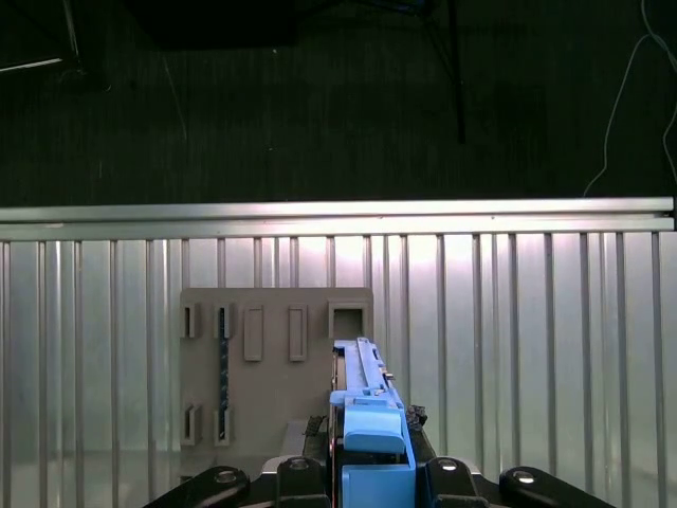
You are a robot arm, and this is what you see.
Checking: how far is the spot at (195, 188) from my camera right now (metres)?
1.266
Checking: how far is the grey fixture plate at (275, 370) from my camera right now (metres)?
0.442
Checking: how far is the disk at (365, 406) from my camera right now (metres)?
0.129
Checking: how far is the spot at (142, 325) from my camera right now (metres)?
0.452
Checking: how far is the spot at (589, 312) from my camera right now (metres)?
0.455
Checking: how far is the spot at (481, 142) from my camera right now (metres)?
1.268
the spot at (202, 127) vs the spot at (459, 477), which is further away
spot at (202, 127)
